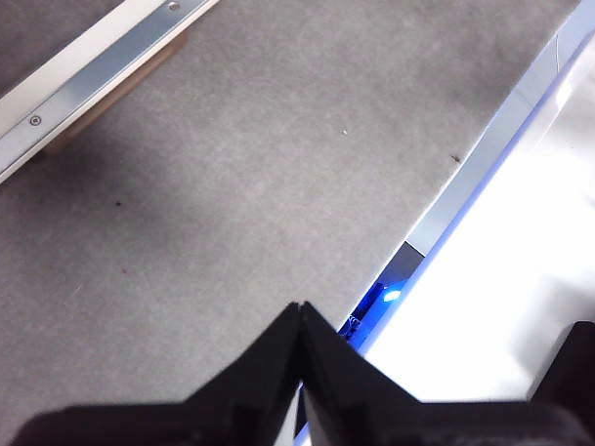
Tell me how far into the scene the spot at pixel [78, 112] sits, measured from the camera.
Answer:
Roughly 29.1 cm from the viewpoint.
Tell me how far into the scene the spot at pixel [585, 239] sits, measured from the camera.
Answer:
Roughly 38.4 cm from the viewpoint.
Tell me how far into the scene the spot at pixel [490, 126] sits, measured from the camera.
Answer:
Roughly 39.5 cm from the viewpoint.
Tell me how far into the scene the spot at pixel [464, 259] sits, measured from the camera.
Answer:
Roughly 36.2 cm from the viewpoint.
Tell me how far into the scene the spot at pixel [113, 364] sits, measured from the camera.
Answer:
Roughly 30.5 cm from the viewpoint.
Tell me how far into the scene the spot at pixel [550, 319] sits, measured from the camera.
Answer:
Roughly 36.3 cm from the viewpoint.
